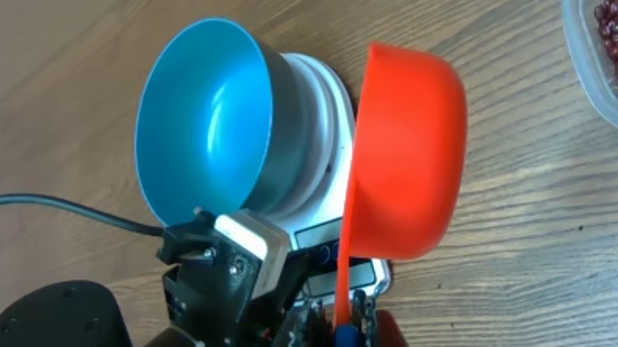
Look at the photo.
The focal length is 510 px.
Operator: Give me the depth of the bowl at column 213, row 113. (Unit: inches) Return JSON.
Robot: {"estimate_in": 18.5}
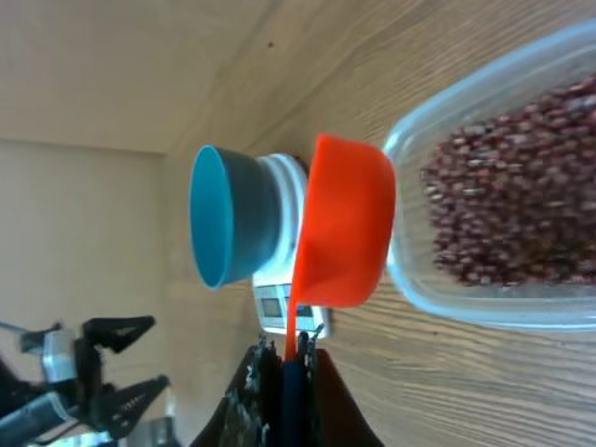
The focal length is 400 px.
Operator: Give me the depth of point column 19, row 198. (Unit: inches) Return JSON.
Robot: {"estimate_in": 38.8}
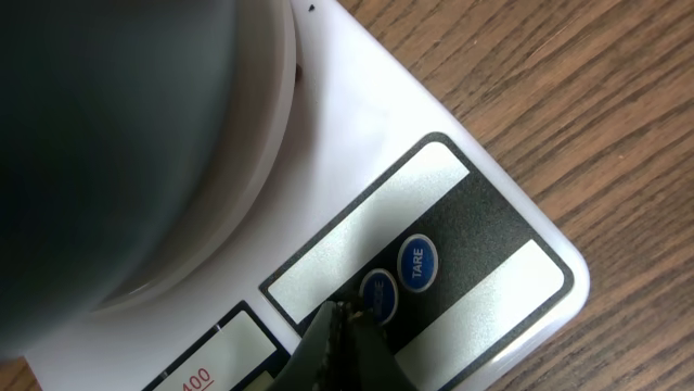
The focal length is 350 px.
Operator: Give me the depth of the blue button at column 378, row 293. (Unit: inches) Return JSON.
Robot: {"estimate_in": 3.8}
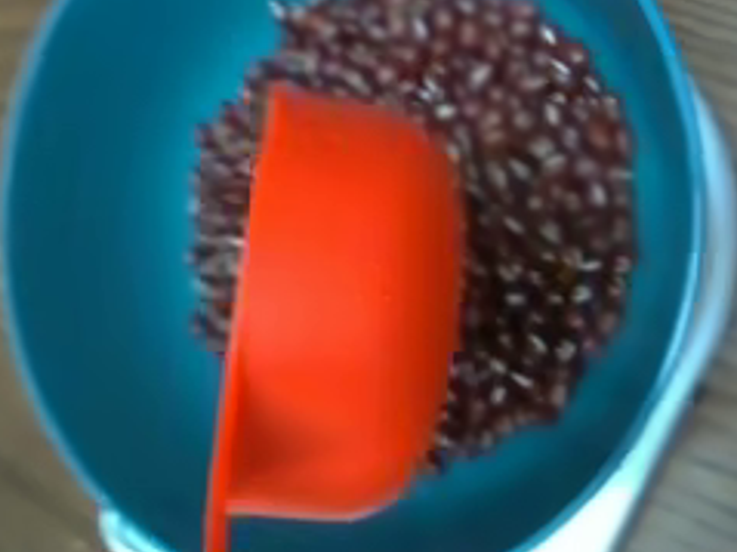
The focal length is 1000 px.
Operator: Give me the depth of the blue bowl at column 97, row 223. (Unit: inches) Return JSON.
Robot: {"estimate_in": 10.6}
